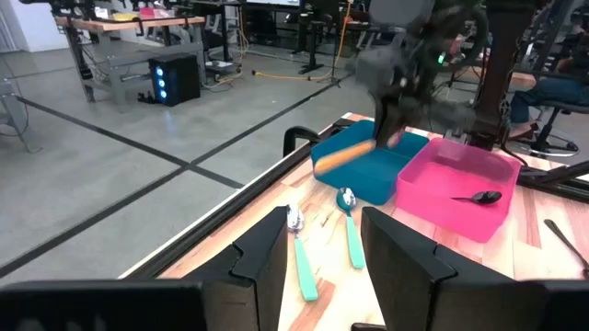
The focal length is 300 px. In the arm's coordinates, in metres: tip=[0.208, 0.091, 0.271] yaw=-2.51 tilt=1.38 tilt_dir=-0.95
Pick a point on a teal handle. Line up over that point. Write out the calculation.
Teal handle: pixel (304, 267)
Where the gripper would land: below the image
Offset right in the image ~ 0.013 m
Offset up in the image ~ 0.216 m
Image right, in the arm's axes = (cos(yaw), sin(yaw)) = (cos(-2.51), sin(-2.51)) = (-0.807, -0.590)
Image up, in the arm's axes = (-sin(yaw), cos(yaw)) = (0.590, -0.807)
Move = offset right * image right + offset up * image up = 0.013 * (-0.807, -0.590) + 0.216 * (0.590, -0.807) = (0.117, -0.182) m
New position = tip + move = (0.208, 0.091) + (0.117, -0.182) = (0.325, -0.091) m
Length of the move = sqrt(0.117**2 + (-0.182)**2) = 0.216 m
Lined up to begin with (within 0.02 m)? 0.216 >= 0.02, so no
